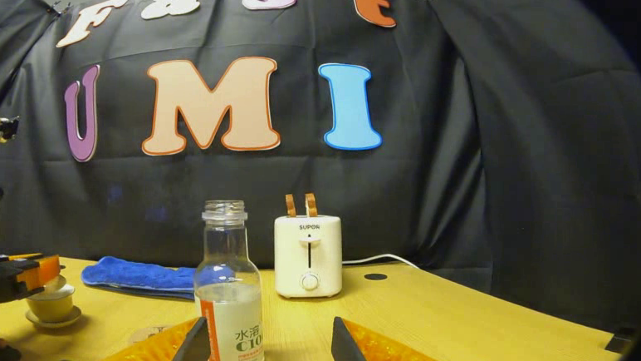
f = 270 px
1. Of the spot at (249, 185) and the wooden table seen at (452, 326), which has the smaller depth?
wooden table seen at (452, 326)
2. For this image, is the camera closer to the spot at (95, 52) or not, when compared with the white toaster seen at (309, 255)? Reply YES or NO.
NO
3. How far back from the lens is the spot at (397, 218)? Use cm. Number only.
75.3
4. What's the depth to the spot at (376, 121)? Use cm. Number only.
77.0
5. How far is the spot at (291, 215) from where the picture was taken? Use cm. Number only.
55.5
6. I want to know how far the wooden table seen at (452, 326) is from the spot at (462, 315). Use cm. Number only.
5.0
